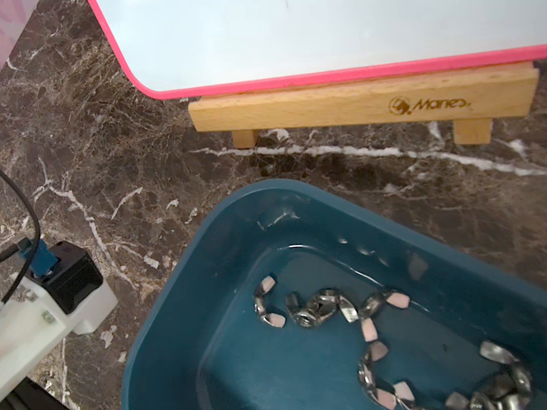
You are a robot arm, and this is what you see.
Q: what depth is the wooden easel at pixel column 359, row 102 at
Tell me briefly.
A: Roughly 7.9 inches.
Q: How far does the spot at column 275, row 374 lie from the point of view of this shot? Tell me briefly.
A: I'd say 8.3 inches.
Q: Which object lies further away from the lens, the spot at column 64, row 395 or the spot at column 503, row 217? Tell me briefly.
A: The farther one is the spot at column 64, row 395.
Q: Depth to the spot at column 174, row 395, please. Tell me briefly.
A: The camera is 8.0 inches from the spot at column 174, row 395.
